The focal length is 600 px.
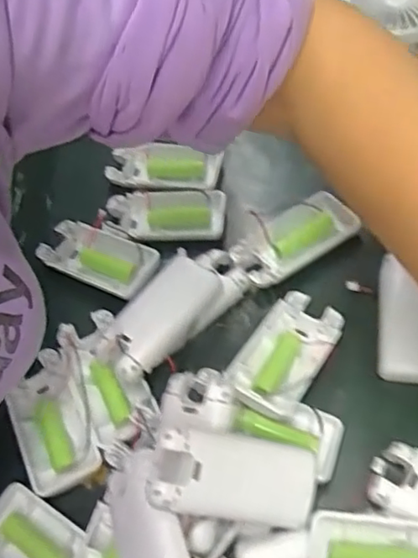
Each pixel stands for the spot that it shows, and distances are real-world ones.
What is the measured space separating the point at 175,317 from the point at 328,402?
0.12 m

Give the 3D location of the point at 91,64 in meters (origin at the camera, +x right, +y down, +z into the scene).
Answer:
(-0.045, -0.082, 0.233)

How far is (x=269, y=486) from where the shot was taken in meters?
0.32

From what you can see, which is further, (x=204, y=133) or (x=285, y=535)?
(x=285, y=535)

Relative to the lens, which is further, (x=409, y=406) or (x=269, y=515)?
(x=409, y=406)

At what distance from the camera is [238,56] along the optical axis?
24.9 centimetres

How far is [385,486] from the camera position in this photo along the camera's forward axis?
0.34 m

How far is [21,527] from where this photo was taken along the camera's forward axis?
36.2cm

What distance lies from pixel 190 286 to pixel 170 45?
20.3 cm

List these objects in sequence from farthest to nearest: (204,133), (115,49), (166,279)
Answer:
(166,279)
(204,133)
(115,49)

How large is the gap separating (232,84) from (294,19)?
0.04 m

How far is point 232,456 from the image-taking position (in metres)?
0.32

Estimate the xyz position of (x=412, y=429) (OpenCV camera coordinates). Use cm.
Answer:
(12.7, 9.4, 37.2)

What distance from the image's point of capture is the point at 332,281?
0.43 meters

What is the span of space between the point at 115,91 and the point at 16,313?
13.0 cm

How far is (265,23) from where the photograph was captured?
0.834ft

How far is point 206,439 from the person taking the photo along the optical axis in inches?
12.40

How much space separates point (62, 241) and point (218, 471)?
23.9 cm

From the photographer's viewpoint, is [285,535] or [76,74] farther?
[285,535]

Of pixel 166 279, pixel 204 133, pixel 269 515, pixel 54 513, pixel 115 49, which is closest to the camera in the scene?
pixel 115 49

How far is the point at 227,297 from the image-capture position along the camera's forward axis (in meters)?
0.43

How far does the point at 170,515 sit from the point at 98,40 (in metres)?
0.23

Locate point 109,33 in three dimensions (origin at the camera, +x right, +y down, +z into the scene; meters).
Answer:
(-0.037, -0.092, 0.230)
